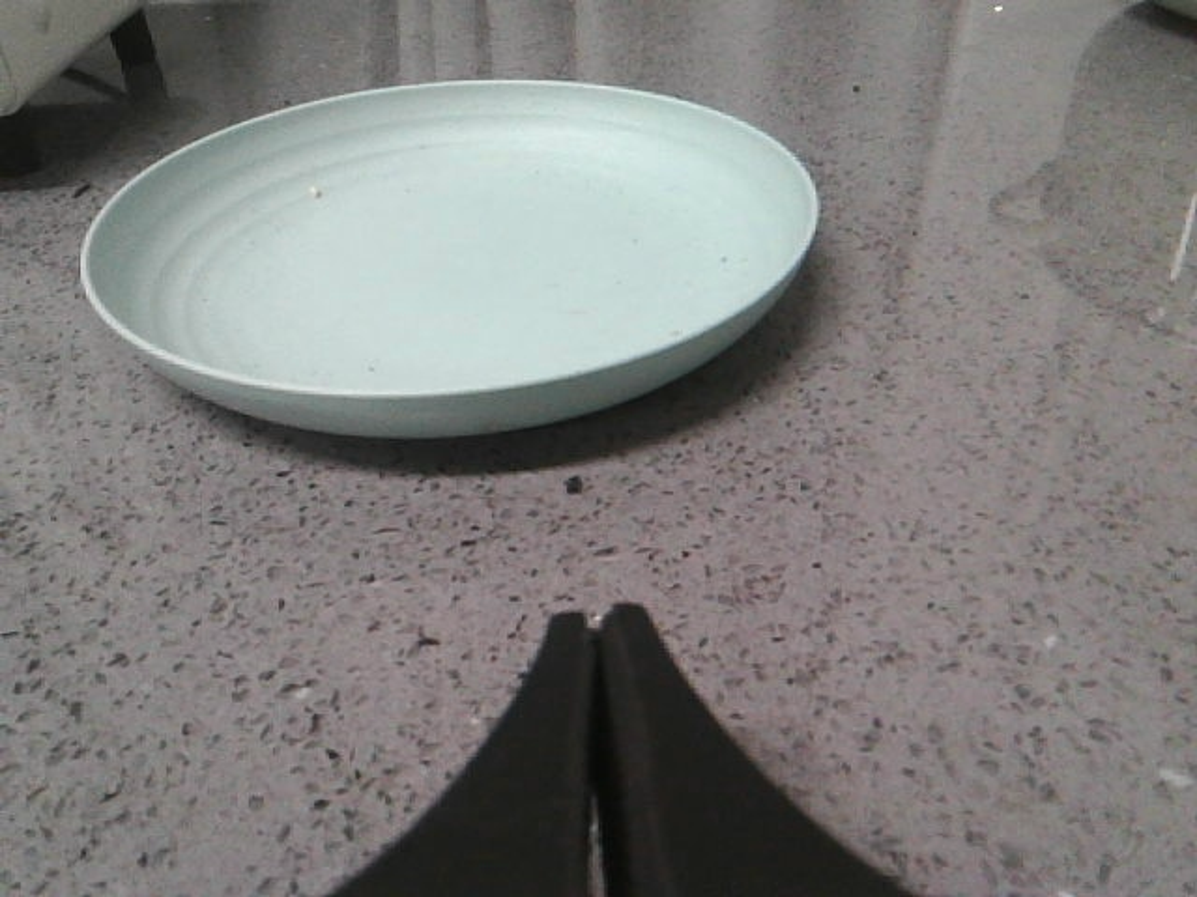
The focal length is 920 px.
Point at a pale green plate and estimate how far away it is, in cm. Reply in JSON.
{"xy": [447, 242], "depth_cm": 29.4}
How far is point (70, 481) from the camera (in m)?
0.209
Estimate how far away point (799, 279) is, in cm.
27.9
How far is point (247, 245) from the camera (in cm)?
29.3
